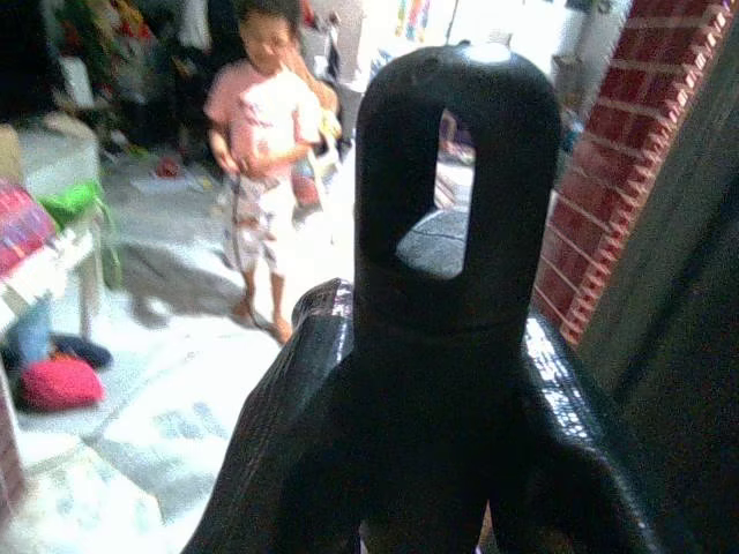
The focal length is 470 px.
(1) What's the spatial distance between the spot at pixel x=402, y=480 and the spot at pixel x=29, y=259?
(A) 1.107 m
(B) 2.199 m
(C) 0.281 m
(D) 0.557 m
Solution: A
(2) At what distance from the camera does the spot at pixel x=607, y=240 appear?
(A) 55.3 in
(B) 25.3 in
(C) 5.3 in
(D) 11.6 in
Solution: B
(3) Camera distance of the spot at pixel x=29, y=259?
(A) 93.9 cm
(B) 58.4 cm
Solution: A
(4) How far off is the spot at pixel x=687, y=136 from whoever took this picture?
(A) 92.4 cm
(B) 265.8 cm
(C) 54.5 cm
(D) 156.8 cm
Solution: C
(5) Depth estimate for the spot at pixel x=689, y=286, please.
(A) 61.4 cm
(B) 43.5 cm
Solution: A
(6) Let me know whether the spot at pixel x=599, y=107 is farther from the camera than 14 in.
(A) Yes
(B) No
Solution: A
